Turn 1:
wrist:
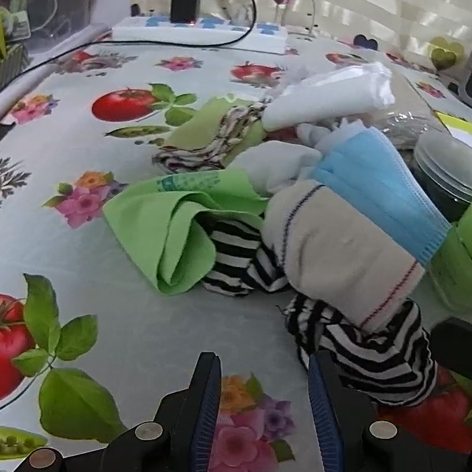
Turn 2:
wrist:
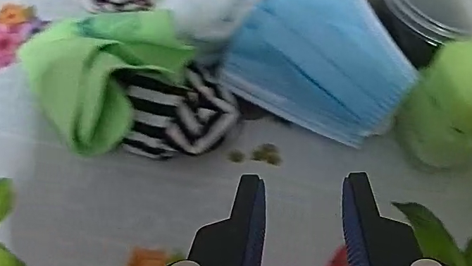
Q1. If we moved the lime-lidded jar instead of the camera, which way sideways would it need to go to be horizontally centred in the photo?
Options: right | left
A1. left

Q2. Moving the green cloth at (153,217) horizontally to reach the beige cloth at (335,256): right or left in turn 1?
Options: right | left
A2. right

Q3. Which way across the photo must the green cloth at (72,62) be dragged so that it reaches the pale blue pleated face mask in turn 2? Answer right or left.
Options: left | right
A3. right

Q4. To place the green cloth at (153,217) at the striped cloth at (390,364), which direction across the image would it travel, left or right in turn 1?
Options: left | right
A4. right

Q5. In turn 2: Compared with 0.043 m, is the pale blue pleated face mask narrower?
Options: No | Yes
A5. No

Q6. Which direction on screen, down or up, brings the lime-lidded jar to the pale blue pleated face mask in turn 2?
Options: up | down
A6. up

